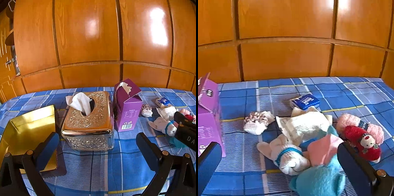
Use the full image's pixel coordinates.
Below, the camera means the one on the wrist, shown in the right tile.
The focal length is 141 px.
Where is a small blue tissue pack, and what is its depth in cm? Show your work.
Location: (306, 101)
Edges: (290, 104), (319, 100)
Apparent size = √((319 − 290)² + (104 − 100)²) = 29 px
Real size ≈ 8.5 cm
Depth = focal length × real size ÷ apparent size = 141 × 8.5 ÷ 29 = 41.3 cm
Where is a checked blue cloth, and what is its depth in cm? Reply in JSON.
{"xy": [241, 188], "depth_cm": 20.3}
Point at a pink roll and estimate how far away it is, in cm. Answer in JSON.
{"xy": [351, 122], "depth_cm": 30.1}
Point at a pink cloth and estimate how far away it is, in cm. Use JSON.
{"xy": [323, 147], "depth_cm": 21.6}
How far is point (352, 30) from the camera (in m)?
0.509
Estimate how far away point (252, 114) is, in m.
0.318
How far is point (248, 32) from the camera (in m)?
0.459
